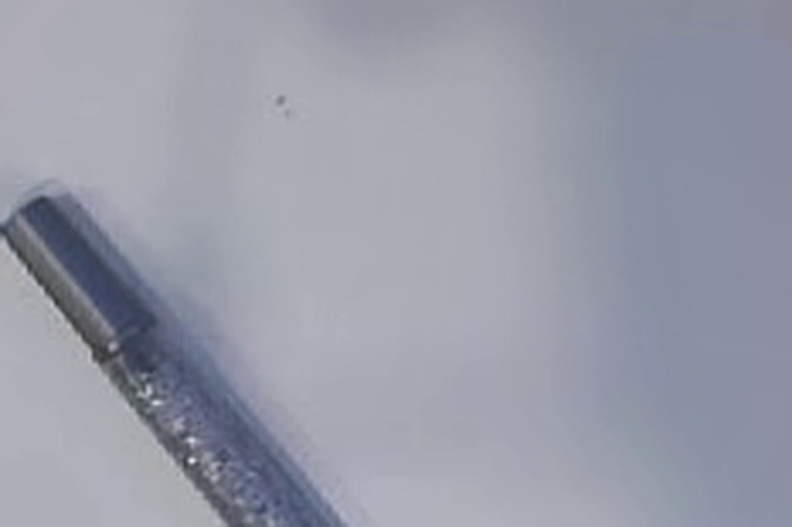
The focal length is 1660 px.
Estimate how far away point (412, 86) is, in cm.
32.3
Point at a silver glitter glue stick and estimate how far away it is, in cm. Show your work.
Pixel: (243, 474)
Edges: (201, 495), (269, 439)
Apparent size = √((269 − 201)² + (495 − 439)²) = 88 px
True size ≈ 1.7 cm
Depth = focal length × true size ÷ apparent size = 1660 × 1.7 ÷ 88 = 32.1 cm
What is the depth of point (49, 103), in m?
0.322
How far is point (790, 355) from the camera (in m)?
0.328
